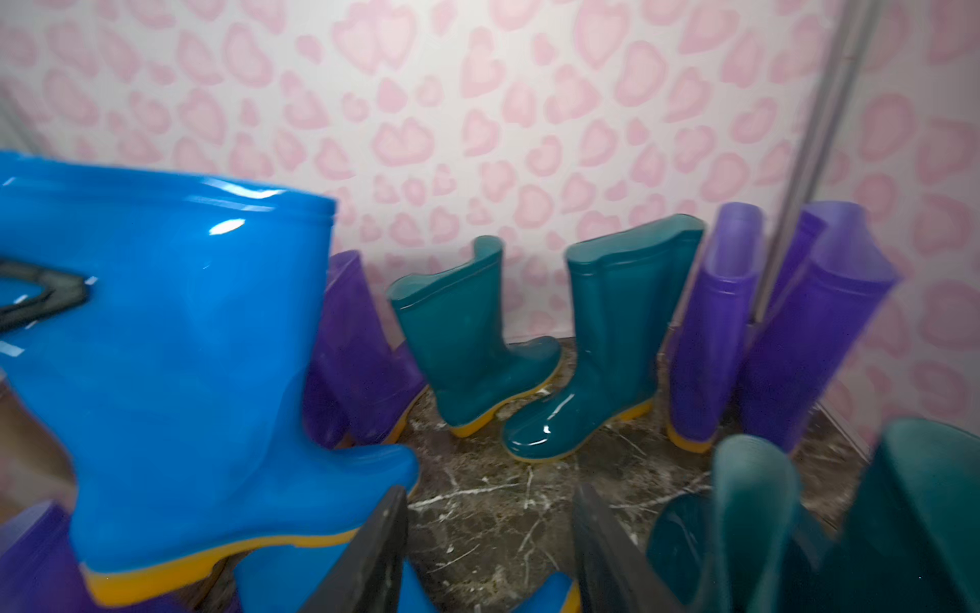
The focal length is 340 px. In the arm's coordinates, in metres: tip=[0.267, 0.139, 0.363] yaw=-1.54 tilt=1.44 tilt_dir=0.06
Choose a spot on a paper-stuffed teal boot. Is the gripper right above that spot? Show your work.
Paper-stuffed teal boot: pixel (628, 269)
Where the gripper would land: below the picture
Error right in the picture ≈ 0.129 m
Error up in the picture ≈ 0.271 m
Picture right, in the arm's axes = (cos(yaw), sin(yaw)) = (cos(-1.54), sin(-1.54)) = (0.031, -1.000)
Picture up, in the arm's axes = (-sin(yaw), cos(yaw)) = (1.000, 0.031)
Move = error right × picture right + error up × picture up = 0.129 × (0.031, -1.000) + 0.271 × (1.000, 0.031) = (0.275, -0.121) m
Goal = tip + move = (0.267, 0.139) + (0.275, -0.121) = (0.542, 0.018) m
Distance to move = √(0.275² + (-0.121)²) = 0.300 m
Lined up (within 0.02 m)? 0.300 ≥ 0.02, so no
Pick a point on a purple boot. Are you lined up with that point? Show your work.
Purple boot: pixel (375, 381)
Where the gripper would land: below the picture
Error right in the picture ≈ -0.215 m
Error up in the picture ≈ 0.310 m
Picture right, in the arm's axes = (cos(yaw), sin(yaw)) = (cos(-1.54), sin(-1.54)) = (0.031, -1.000)
Picture up, in the arm's axes = (-sin(yaw), cos(yaw)) = (1.000, 0.031)
Move = error right × picture right + error up × picture up = -0.215 × (0.031, -1.000) + 0.310 × (1.000, 0.031) = (0.303, 0.225) m
Goal = tip + move = (0.267, 0.139) + (0.303, 0.225) = (0.570, 0.364) m
Distance to move = √(0.303² + 0.225²) = 0.377 m
Lined up (within 0.02 m)? 0.377 ≥ 0.02, so no
